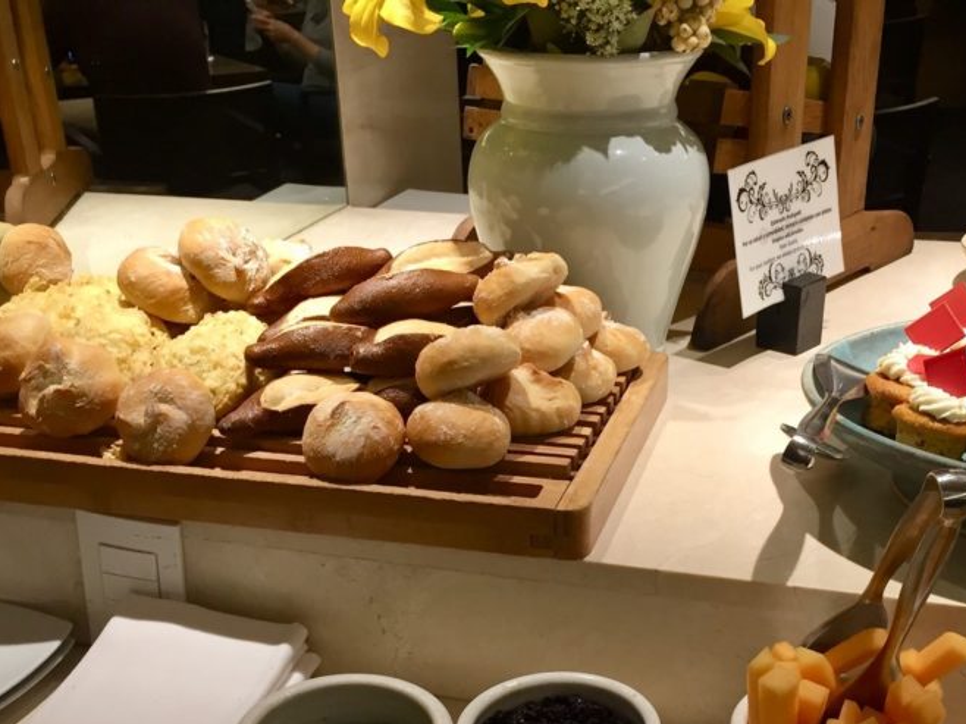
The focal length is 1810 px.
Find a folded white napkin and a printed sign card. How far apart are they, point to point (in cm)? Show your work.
Folded white napkin: pixel (154, 715), depth ≈ 107.6 cm
Printed sign card: pixel (784, 222), depth ≈ 141.9 cm
Offset across the image ≈ 54.8 cm
Depth offset = 141.9 - 107.6 = 34.3 cm
Distance = √(offset across the image² + depth offset²) = √(54.8² + 34.3²) = 64.6 cm
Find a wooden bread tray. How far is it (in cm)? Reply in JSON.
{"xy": [279, 480], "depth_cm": 111.2}
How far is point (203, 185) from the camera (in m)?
1.832
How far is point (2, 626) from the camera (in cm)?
119.5
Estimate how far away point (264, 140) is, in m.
1.873
